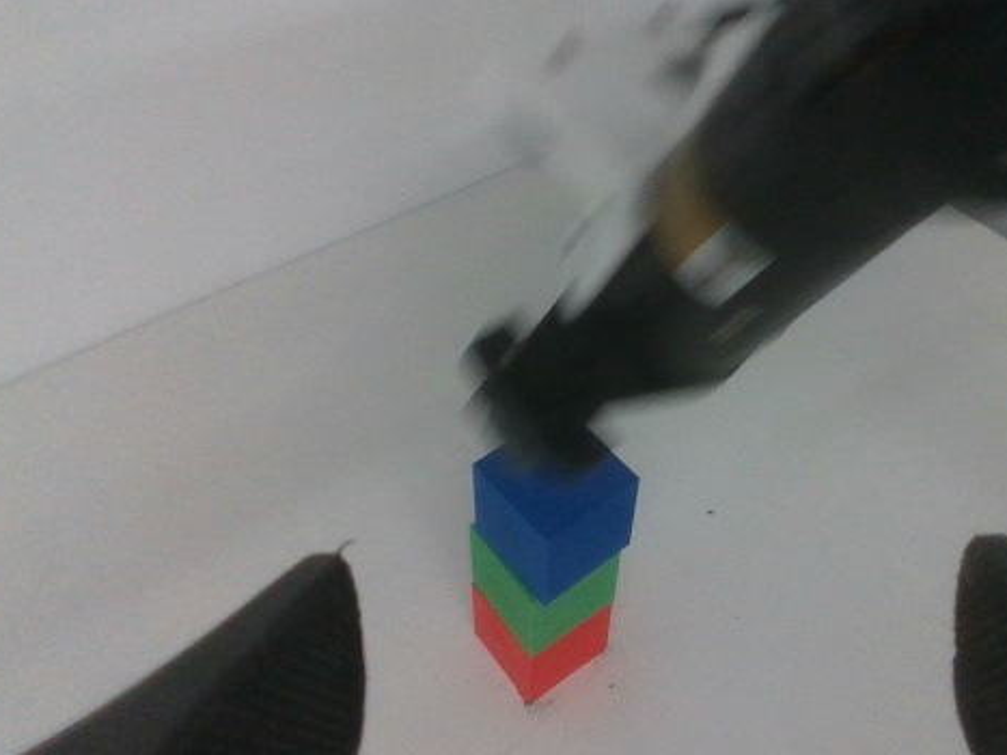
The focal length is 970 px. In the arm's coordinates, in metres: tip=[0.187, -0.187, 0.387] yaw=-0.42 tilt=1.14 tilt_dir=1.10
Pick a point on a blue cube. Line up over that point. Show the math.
Blue cube: pixel (555, 516)
Where the gripper would land: below the image
Gap right in the image: about -0.013 m
Gap up in the image: about 0.169 m
Image right, in the arm's axes = (cos(yaw), sin(yaw)) = (cos(-0.42), sin(-0.42)) = (0.913, -0.408)
Image up, in the arm's axes = (-sin(yaw), cos(yaw)) = (0.408, 0.913)
Move = gap right * image right + gap up * image up = -0.013 * (0.913, -0.408) + 0.169 * (0.408, 0.913) = (0.057, 0.160) m
Target = tip + move = (0.187, -0.187) + (0.057, 0.160) = (0.244, -0.027) m
Distance to move = sqrt(0.057^2 + 0.160^2) = 0.170 m
Lined up to begin with (within 0.02 m)? 0.170 >= 0.02, so no
